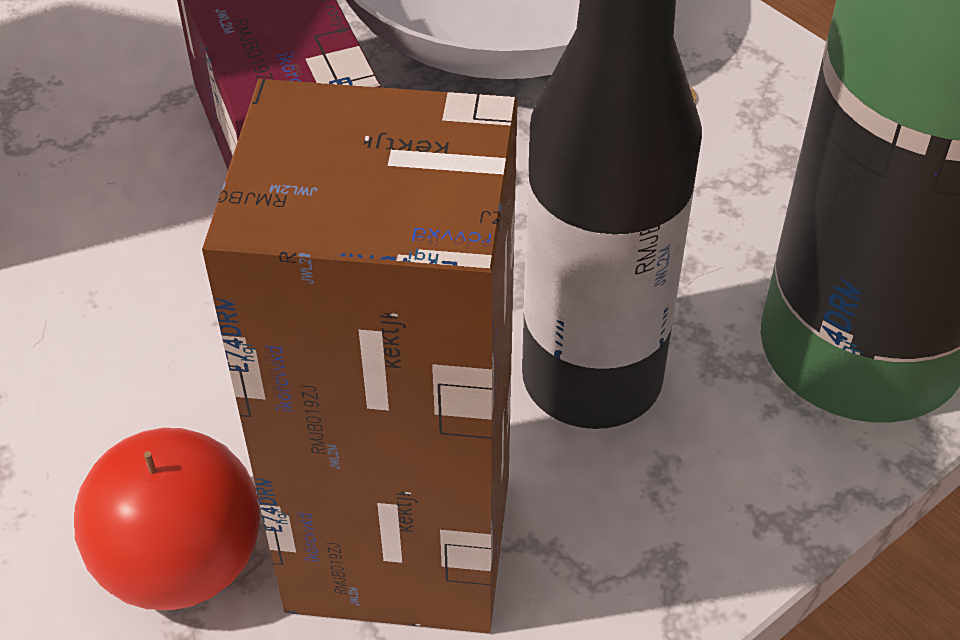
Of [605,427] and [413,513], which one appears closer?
[413,513]

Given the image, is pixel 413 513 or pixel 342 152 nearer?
pixel 342 152

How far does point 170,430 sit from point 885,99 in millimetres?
274

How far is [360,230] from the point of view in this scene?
369 mm

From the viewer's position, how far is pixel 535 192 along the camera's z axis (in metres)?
0.49

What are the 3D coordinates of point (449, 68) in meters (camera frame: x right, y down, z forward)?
(-0.015, -0.122, 0.674)

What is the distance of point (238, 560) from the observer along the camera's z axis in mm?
496

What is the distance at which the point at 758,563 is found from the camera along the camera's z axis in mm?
530

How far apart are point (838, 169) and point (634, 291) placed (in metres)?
0.08

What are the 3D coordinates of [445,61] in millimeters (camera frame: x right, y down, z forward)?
(-17, -124, 667)

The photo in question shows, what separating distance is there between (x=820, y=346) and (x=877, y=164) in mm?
100

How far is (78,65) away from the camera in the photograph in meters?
0.72

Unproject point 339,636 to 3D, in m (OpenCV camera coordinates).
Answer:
(-0.052, 0.116, 0.510)

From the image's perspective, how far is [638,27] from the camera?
0.43 meters

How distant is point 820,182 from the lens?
0.51 meters

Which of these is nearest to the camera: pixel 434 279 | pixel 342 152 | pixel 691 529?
pixel 434 279

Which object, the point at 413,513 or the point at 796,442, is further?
the point at 796,442

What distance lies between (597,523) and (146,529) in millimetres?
173

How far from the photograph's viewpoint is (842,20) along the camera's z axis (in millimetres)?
465

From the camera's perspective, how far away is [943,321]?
20.66 inches

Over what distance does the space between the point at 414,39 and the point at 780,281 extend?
216mm

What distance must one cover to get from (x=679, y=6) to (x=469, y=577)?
39.2 cm

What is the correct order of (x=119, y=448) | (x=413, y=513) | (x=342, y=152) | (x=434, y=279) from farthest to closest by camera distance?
(x=119, y=448) → (x=413, y=513) → (x=342, y=152) → (x=434, y=279)
